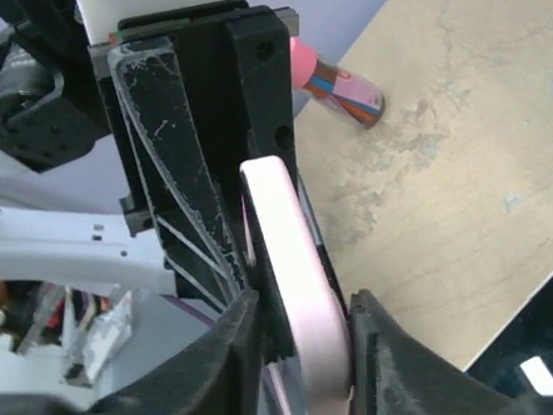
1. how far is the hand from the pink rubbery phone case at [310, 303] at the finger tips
0.7 inches.
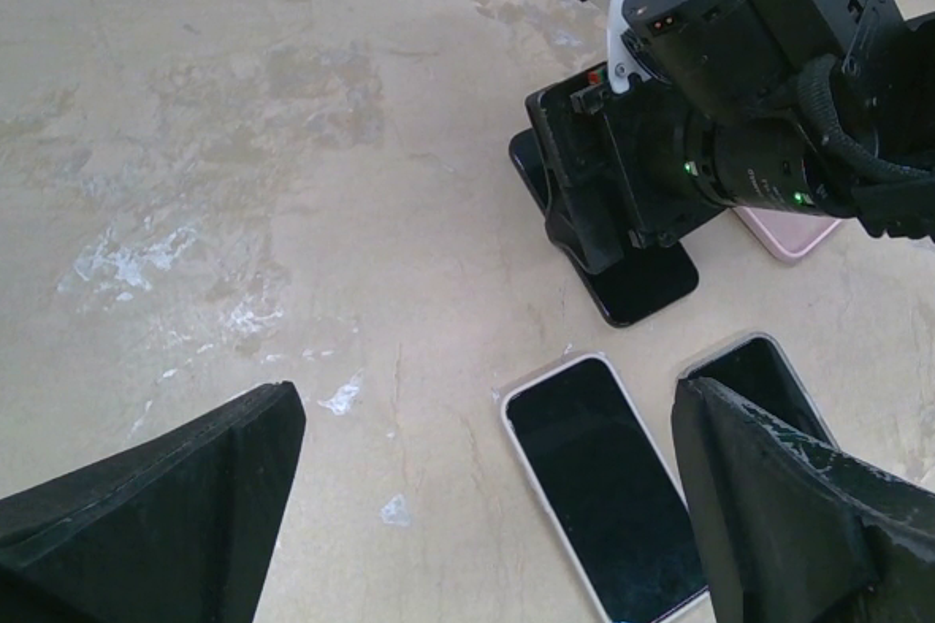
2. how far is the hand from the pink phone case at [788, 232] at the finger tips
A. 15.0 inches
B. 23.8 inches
A
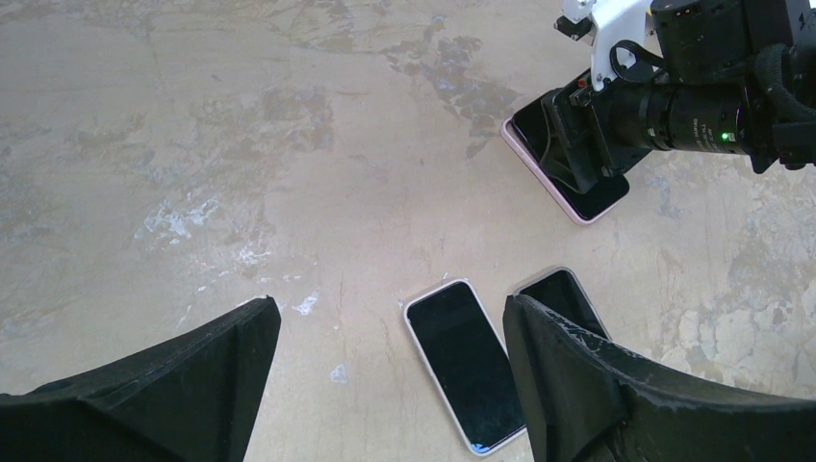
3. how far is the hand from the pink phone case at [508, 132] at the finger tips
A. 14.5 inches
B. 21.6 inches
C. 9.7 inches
A
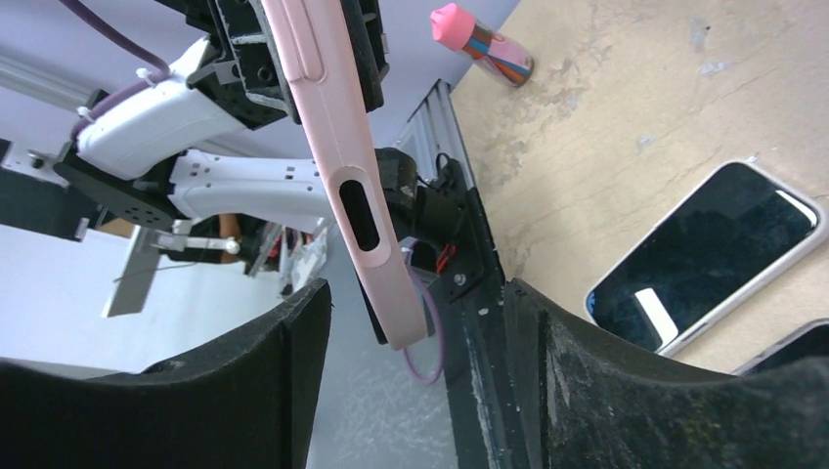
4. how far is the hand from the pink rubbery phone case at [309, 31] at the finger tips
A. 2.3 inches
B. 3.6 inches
B
